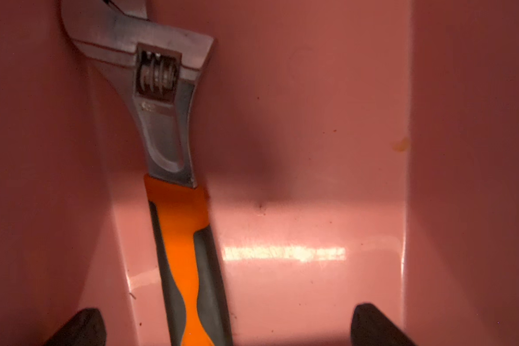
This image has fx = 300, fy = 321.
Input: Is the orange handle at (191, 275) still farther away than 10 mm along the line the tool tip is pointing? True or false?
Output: true
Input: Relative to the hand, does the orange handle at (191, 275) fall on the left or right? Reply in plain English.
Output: Compared with the jaws, the orange handle at (191, 275) is off to the left.
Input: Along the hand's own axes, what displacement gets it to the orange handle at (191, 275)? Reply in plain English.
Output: In the end effector's own frame, reaching the orange handle at (191, 275) takes a move of 17 mm left, 21 mm down and 24 mm forward.
